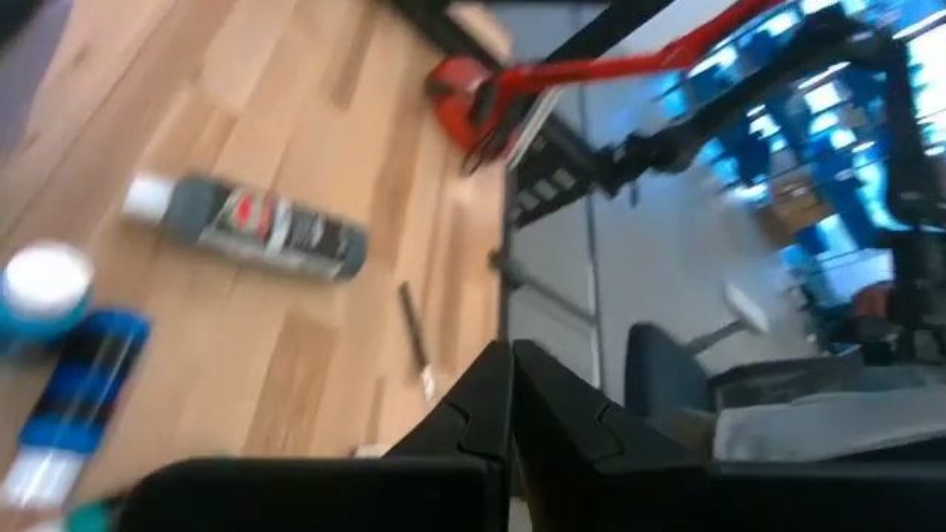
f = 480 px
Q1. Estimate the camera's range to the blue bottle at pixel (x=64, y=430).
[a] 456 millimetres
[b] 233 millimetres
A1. b

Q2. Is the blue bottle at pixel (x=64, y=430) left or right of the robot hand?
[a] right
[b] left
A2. b

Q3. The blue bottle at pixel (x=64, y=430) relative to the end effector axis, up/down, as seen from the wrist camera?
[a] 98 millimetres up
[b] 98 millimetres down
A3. b

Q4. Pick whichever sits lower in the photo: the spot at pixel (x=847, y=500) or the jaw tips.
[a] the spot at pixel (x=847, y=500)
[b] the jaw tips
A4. a

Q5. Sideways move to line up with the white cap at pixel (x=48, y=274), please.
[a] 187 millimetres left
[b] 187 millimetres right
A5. a

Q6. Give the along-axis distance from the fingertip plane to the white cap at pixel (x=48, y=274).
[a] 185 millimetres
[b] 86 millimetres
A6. b

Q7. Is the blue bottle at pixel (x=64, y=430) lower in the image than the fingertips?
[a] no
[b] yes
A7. b

